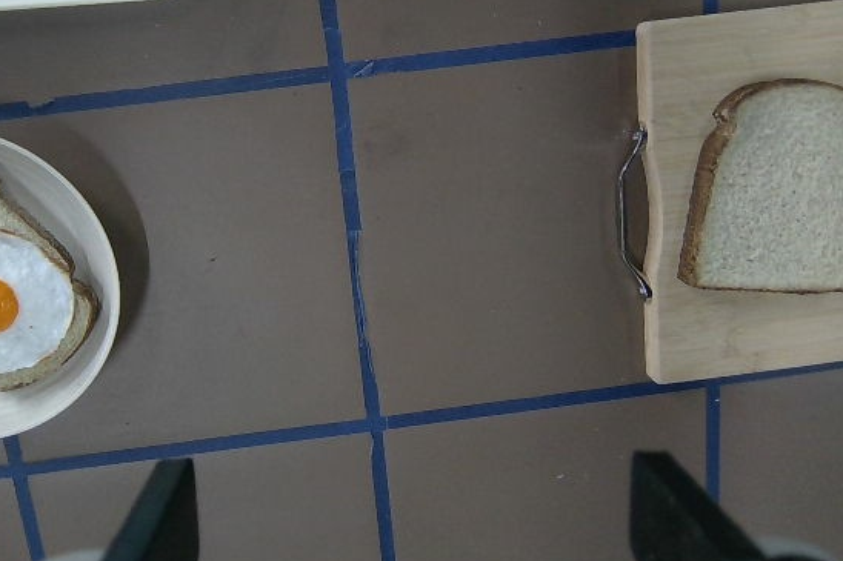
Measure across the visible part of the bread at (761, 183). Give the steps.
Actual span: about 13.1 cm
Endpoints: (761, 83), (761, 289)
Apparent span = 289 - 83 = 206 px
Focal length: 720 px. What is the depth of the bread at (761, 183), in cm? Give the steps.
Depth = focal length * actual span / apparent span = 720 * 13.1 / 206 = 45.8 cm
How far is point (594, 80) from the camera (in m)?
0.45
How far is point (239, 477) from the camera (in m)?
0.49
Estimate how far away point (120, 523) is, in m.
0.50
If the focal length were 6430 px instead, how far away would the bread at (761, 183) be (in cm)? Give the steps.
Depth = focal length * actual span / apparent span = 6430 * 13.1 / 206 = 408.9 cm
